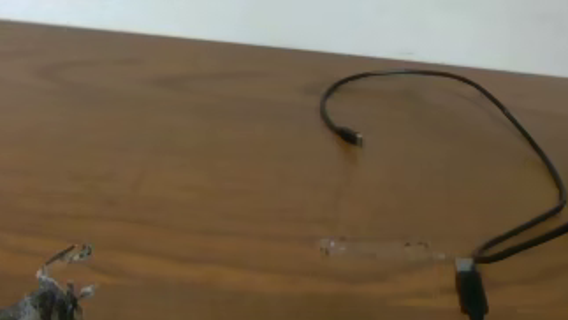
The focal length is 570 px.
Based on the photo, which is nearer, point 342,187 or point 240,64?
point 342,187

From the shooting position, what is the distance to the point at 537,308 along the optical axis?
32.2 cm

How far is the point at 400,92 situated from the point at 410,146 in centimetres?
10.0

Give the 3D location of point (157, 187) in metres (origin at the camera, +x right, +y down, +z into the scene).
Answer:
(-0.084, 0.018, 0.398)

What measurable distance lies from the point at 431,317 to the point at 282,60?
0.340 m

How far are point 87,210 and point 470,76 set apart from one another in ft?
1.323

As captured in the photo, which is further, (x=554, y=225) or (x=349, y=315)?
(x=554, y=225)

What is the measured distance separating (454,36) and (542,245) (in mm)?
288

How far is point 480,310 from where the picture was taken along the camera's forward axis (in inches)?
12.47

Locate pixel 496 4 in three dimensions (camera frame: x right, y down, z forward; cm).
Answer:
(22.0, -16.1, 56.5)

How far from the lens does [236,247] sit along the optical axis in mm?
353

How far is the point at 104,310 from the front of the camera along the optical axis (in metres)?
0.309

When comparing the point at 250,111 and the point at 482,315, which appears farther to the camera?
the point at 250,111

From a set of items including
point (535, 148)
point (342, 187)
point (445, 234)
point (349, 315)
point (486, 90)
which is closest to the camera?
point (349, 315)

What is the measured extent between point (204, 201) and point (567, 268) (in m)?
0.239

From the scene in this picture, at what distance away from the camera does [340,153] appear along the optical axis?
0.447 meters

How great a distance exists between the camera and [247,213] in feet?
1.244

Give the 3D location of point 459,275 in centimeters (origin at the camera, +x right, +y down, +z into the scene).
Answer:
(10.7, 7.0, 33.9)

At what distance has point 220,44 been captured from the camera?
0.606 meters

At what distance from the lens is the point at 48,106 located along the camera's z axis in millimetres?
479

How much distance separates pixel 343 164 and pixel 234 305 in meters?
0.158

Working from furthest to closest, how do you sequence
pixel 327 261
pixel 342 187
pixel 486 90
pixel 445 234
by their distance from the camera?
pixel 486 90 → pixel 342 187 → pixel 445 234 → pixel 327 261

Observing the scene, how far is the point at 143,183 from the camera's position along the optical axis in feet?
1.314
